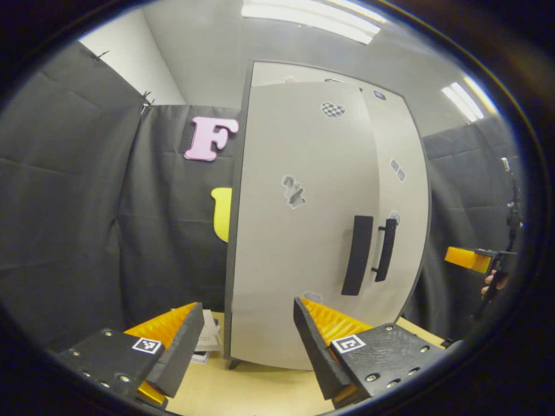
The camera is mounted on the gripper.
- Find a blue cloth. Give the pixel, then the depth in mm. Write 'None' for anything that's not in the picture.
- None
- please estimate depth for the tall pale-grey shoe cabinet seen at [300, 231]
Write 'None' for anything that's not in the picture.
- 347 millimetres.
